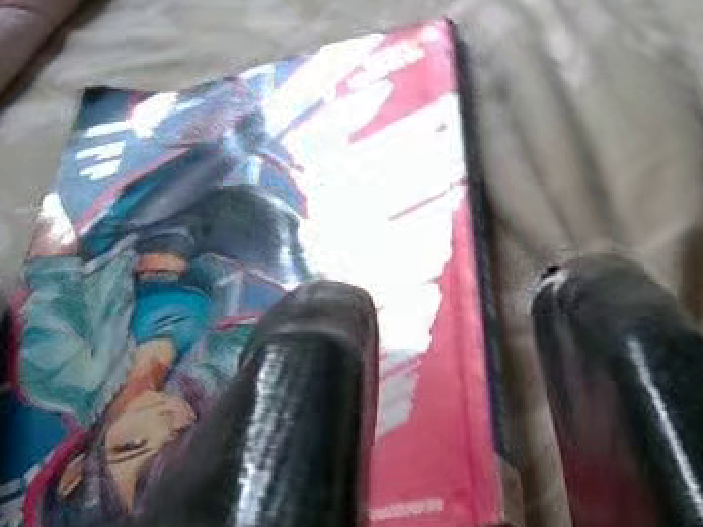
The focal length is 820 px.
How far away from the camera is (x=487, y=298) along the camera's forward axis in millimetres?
207

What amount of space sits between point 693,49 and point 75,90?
27.8 centimetres

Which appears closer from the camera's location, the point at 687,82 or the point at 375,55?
the point at 687,82

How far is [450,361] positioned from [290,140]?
0.120 m

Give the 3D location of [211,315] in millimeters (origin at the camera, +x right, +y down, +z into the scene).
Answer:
(-39, 15, 230)

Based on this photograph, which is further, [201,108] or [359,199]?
[201,108]

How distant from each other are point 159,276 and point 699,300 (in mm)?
154

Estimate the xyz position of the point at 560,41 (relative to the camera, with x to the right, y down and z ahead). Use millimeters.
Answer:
(73, -77, 284)

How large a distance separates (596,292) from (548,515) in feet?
0.316

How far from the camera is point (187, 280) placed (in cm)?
24.5

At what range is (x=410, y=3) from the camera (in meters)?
0.347

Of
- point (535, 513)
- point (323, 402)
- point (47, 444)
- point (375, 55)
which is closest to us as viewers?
point (323, 402)

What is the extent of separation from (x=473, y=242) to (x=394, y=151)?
5.3 cm

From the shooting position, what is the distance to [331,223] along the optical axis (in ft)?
0.790

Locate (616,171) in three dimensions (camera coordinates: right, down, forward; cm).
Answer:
(7.5, -2.6, 22.5)

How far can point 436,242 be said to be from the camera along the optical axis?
22.1 centimetres

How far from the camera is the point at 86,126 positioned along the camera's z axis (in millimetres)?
324

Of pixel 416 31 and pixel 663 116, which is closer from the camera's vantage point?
pixel 663 116

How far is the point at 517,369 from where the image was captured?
0.195m

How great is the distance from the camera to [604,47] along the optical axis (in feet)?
0.894

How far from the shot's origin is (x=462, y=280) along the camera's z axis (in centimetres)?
20.8

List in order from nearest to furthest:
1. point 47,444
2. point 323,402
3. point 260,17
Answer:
point 323,402, point 47,444, point 260,17

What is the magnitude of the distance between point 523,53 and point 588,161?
0.069 m
